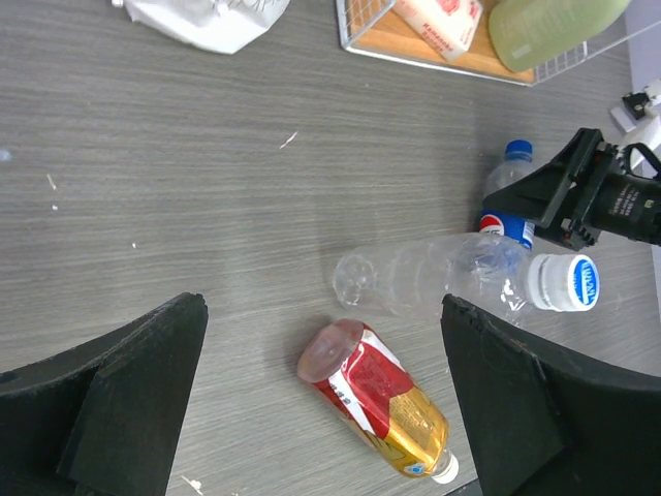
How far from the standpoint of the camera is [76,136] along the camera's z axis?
283 mm

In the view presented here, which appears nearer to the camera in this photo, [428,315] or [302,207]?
[428,315]

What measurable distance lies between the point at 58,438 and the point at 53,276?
246 millimetres

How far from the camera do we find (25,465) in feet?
0.206

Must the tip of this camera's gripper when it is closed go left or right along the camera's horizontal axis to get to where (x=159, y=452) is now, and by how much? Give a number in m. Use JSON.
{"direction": "left", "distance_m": 0.043}

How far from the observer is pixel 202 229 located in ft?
1.057

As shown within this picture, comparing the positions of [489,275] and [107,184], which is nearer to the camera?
[489,275]

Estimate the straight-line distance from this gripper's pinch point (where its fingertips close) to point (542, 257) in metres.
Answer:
0.138

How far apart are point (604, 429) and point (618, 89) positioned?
81.4 centimetres

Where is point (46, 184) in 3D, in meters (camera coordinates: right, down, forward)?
(-0.193, -0.045, 0.273)

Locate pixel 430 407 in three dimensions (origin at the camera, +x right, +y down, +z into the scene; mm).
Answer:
(86, 137, 352)

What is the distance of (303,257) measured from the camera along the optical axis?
364 millimetres

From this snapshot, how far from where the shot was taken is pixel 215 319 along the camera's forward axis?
1.056ft

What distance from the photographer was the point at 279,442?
1.120ft

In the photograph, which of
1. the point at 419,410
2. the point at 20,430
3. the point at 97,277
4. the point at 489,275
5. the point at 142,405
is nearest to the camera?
the point at 20,430

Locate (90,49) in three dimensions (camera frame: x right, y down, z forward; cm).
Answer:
(-17.5, -14.6, 29.1)

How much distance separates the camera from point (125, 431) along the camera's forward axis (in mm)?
91

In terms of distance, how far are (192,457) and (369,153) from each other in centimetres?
31.0

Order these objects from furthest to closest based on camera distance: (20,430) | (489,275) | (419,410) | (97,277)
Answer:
(419,410) > (97,277) > (489,275) > (20,430)

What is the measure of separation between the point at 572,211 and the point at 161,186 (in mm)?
368

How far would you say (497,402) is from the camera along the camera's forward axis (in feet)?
0.326

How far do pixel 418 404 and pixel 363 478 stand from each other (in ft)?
0.334

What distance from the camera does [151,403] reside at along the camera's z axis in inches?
4.12

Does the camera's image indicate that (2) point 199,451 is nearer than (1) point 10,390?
No

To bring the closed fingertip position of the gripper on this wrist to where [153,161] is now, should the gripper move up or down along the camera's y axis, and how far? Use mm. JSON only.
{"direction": "up", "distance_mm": 86}

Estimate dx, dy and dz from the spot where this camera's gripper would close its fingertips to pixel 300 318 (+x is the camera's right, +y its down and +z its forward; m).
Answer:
(-0.024, 0.042, 0.209)

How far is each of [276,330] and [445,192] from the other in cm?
24.7
